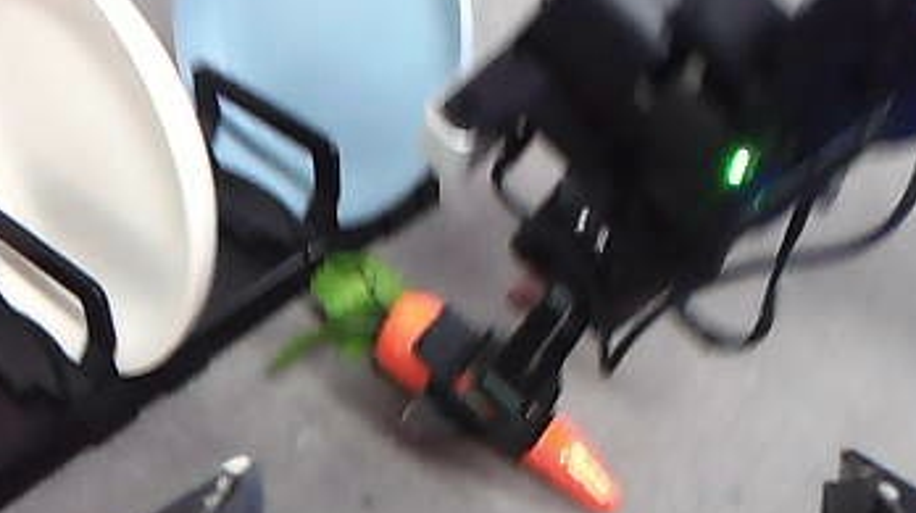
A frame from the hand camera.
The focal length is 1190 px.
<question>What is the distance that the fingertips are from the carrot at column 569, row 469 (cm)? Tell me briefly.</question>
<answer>roughly 41.4 cm</answer>
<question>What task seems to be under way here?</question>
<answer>Picking up or placing a carrot</answer>
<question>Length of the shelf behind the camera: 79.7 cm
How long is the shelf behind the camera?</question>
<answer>79.7 cm</answer>
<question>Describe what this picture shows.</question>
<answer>A black robot gripper holds an orange toy-like carrot with a green top over a grey surface, next to a light blue plate and a cream plate standing in a black rack.</answer>
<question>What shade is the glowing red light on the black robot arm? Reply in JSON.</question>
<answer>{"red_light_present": false, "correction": "The glowing light on the black robot arm is green, not red."}</answer>
